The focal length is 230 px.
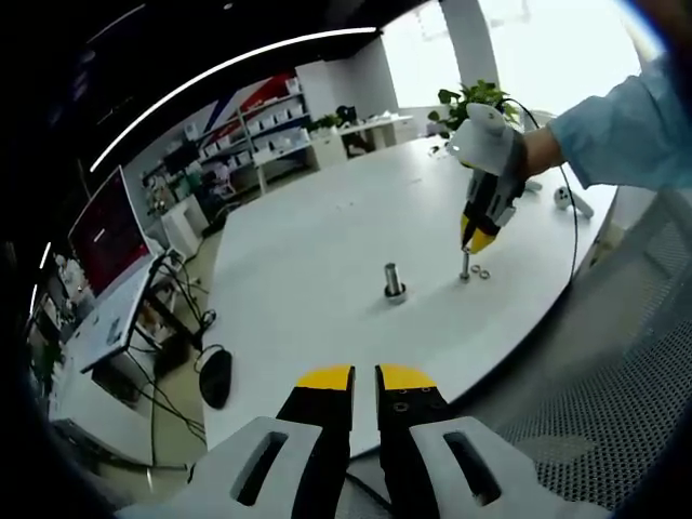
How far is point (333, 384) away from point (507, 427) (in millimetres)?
245

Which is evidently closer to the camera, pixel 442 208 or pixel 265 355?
pixel 265 355

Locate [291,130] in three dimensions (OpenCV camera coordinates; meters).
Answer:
(-1.522, -3.003, 4.368)

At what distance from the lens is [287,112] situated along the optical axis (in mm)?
4143

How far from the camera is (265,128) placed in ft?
13.609

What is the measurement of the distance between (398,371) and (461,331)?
236 mm

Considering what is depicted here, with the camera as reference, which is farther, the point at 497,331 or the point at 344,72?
the point at 344,72

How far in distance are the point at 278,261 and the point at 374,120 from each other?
346.8 cm

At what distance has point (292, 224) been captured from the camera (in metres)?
0.713

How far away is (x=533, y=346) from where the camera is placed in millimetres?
237

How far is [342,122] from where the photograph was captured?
10.837ft

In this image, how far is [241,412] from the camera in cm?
26.5

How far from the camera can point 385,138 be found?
10.800 feet

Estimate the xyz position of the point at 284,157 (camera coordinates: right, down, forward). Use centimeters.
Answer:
(-159.2, -228.8, 436.6)

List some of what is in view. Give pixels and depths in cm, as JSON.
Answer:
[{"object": "stud", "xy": [465, 264], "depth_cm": 34.4}]

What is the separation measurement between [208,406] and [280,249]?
439 mm

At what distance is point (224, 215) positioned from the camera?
11.892 feet

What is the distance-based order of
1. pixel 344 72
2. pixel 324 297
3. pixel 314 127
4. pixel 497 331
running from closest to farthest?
pixel 497 331 → pixel 324 297 → pixel 314 127 → pixel 344 72
